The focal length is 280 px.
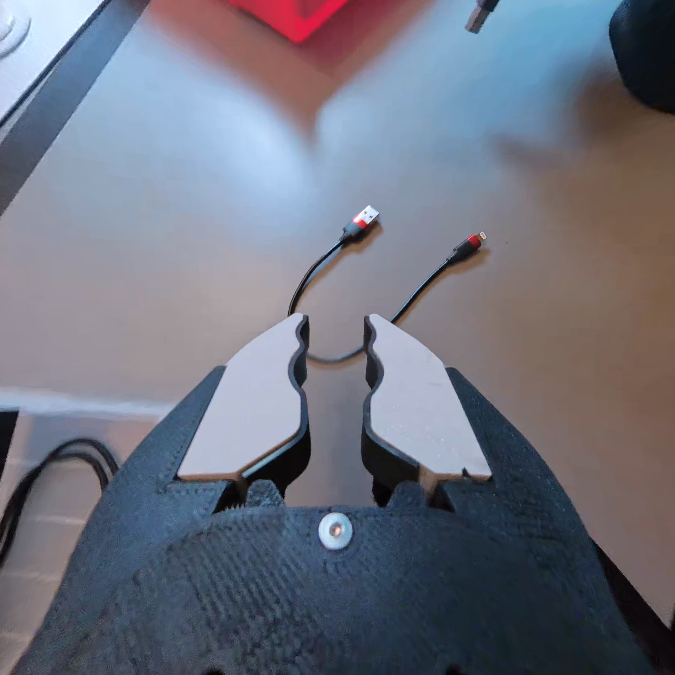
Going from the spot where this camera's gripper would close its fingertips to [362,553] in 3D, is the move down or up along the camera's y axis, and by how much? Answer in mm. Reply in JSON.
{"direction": "down", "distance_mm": 45}

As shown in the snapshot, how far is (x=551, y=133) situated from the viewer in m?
0.227

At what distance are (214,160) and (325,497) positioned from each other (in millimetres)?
282

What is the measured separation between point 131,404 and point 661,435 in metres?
0.359

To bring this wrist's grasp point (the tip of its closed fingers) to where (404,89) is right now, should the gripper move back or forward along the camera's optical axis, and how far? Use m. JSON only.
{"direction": "forward", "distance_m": 0.100}

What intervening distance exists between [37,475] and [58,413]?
4.3 centimetres

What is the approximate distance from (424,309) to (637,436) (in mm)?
156

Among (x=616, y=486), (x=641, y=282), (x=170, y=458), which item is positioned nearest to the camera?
(x=170, y=458)

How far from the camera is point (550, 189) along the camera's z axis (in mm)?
218

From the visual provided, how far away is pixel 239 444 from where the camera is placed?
6.9 centimetres

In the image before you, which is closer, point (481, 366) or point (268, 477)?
point (268, 477)

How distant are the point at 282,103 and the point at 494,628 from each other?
332mm

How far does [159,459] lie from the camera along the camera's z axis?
0.065 metres

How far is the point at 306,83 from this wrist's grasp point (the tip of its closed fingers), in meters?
0.244

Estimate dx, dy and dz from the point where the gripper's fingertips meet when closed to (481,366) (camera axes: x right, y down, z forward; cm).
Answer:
(10.0, 2.9, 5.3)

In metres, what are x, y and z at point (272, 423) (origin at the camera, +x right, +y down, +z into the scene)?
(-0.017, 0.023, 0.074)

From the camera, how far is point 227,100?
25.4 cm

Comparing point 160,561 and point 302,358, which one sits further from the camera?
point 302,358

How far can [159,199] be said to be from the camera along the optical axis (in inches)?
9.44

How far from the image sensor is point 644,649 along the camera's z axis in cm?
14.5

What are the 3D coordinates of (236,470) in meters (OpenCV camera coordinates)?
(-0.023, 0.030, 0.063)

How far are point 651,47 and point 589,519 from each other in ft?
1.135

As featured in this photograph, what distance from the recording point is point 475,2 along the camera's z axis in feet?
0.841

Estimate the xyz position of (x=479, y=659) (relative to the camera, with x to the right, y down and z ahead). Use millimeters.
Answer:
(19, 42, 37)

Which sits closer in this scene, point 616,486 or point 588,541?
point 588,541

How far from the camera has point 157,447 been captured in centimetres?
6.8

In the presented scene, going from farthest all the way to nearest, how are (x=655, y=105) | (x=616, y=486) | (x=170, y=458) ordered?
(x=655, y=105) > (x=616, y=486) > (x=170, y=458)
